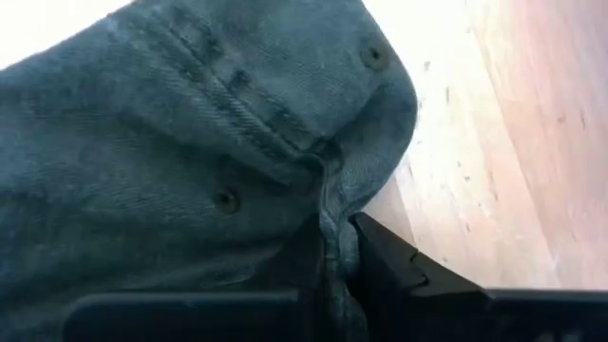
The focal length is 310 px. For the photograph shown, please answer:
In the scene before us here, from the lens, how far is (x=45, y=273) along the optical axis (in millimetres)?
90

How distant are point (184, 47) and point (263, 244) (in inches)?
2.62

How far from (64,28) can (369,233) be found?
115 millimetres

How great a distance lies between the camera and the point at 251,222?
0.102 metres

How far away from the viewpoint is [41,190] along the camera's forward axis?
0.087 m

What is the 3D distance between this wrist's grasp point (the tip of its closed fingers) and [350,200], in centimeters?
1.5

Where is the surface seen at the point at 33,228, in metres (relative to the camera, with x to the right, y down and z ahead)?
(-0.078, 0.016, 0.088)

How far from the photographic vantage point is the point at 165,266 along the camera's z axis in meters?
0.099

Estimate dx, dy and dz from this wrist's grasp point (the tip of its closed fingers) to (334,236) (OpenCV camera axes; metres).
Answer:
(-0.002, -0.001, -0.021)

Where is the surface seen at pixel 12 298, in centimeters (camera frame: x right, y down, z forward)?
(-8.5, 3.7, 8.9)

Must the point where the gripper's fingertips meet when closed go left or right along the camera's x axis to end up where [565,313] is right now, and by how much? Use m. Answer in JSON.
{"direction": "right", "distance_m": 0.019}

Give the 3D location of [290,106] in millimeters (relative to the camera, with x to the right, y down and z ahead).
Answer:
(-5, -21, 98)

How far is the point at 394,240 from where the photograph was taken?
8.0 centimetres

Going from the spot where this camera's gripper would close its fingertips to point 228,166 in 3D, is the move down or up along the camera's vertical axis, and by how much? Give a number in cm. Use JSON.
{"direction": "up", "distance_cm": 2.1}

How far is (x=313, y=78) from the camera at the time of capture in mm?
100

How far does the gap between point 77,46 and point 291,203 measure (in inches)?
3.07

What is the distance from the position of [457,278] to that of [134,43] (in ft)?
0.337

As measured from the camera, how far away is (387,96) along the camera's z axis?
0.350ft

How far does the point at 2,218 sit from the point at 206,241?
0.181 feet

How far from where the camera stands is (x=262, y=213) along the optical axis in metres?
0.103

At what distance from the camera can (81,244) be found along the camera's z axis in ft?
0.302

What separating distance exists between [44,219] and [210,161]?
0.163ft
